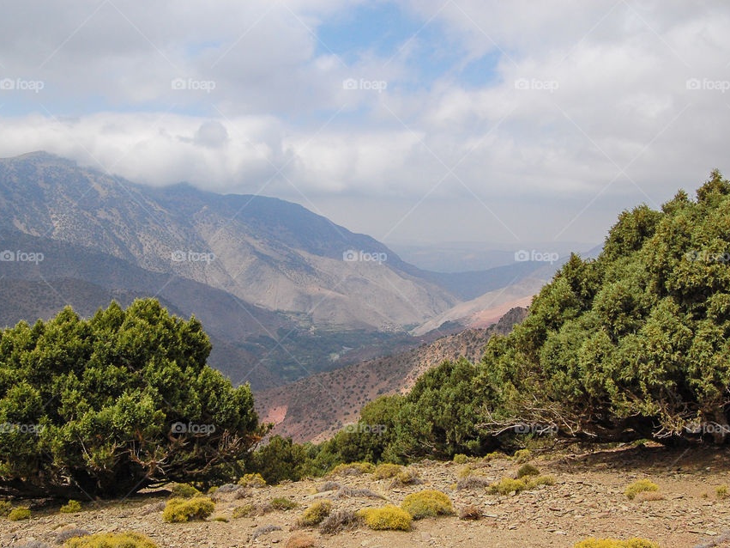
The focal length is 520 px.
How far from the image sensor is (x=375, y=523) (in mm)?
11966

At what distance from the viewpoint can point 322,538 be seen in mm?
11802

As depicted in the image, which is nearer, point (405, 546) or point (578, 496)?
point (405, 546)

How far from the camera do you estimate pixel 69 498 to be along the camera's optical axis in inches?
769

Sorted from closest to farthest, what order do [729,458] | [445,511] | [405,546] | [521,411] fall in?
1. [405,546]
2. [445,511]
3. [729,458]
4. [521,411]

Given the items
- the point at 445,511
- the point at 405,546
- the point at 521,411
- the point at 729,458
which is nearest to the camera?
the point at 405,546

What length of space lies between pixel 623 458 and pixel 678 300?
20.1 feet

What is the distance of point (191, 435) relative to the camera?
21058 mm

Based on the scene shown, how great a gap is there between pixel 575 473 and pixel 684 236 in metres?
8.21

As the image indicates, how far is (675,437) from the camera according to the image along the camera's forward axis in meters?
17.5

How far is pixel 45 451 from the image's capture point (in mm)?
18088

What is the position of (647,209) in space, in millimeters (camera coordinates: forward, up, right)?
(19556, 2394, 10432)

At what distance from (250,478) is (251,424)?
2.46 m

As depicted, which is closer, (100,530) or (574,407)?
(100,530)

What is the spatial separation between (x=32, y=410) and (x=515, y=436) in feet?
73.0

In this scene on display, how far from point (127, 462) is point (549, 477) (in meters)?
15.4

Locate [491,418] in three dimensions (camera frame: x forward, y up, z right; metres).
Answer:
(20.70, -5.73, 4.98)

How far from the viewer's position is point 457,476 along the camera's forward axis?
18.6 m

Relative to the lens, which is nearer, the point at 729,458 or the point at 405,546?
the point at 405,546

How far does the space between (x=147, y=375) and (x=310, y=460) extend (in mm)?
26311

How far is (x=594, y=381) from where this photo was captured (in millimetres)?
15788

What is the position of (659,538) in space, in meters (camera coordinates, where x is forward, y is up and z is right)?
(10.56, -5.29, 5.87)

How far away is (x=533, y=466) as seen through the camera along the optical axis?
59.5ft
